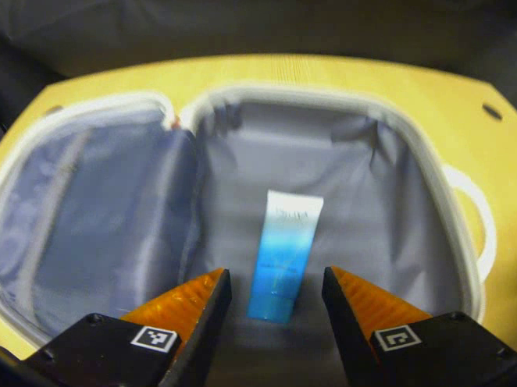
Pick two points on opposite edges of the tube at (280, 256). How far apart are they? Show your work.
True span ≈ 3.7 cm
Endpoints: (257, 252), (306, 261)
Span in the image = √((306 - 257)² + (261 - 252)²) = 50 px
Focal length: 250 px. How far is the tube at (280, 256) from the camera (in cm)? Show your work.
Distance = focal length × true span / span in the image = 250 × 3.7 / 50 = 18.5 cm
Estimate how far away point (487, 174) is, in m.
0.28
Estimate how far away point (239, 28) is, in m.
0.36
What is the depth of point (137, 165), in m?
0.18
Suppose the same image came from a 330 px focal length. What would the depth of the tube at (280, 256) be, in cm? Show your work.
Distance = focal length × true span / span in the image = 330 × 3.7 / 50 = 24.4 cm
